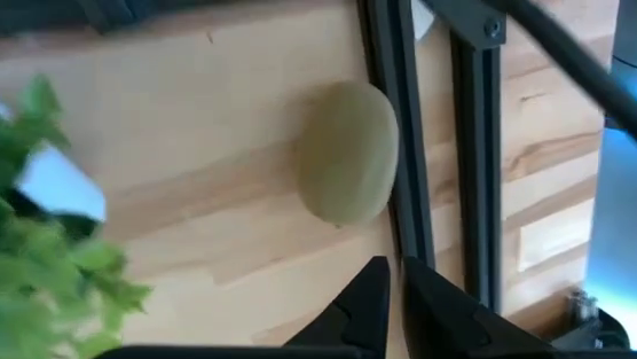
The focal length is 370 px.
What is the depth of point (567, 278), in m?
0.34
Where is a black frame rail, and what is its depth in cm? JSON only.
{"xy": [407, 137], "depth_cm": 22.0}
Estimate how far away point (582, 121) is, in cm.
28.4
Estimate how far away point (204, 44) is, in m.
0.17
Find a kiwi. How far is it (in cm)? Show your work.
Pixel: (350, 154)
Edges: (347, 82), (347, 226)
Size in pixels = 226 - 82 = 144 px
Physical size ≈ 7.6 cm
Depth = focal length × physical size / size in pixels = 370 × 7.6 / 144 = 19.5 cm
